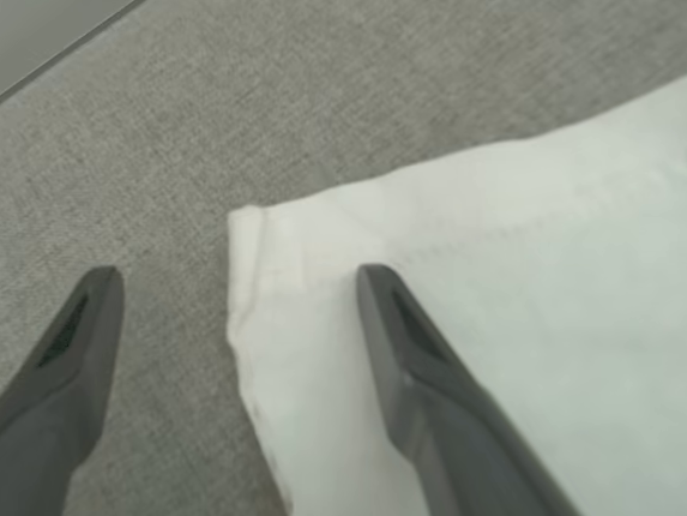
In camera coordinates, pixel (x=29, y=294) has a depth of 12 cm.
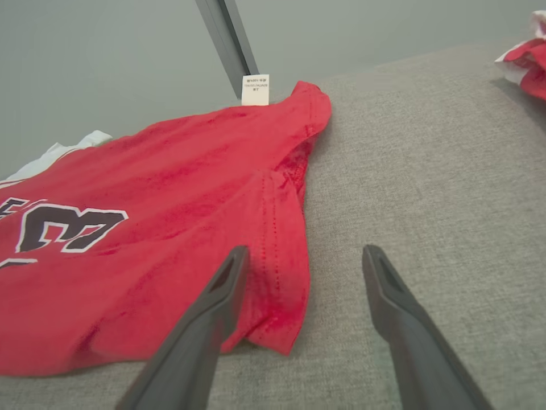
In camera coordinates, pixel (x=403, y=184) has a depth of 15 cm.
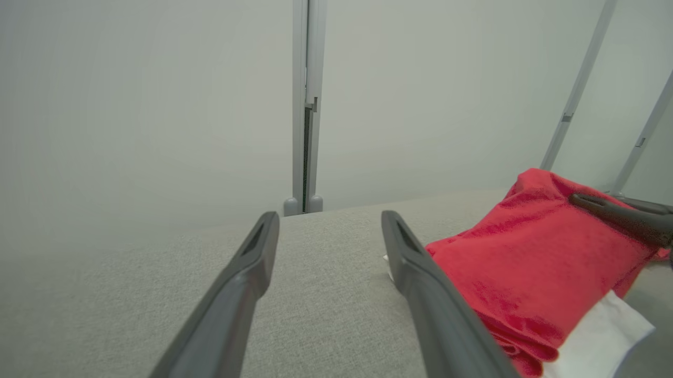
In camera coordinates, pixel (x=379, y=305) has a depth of 23 cm.
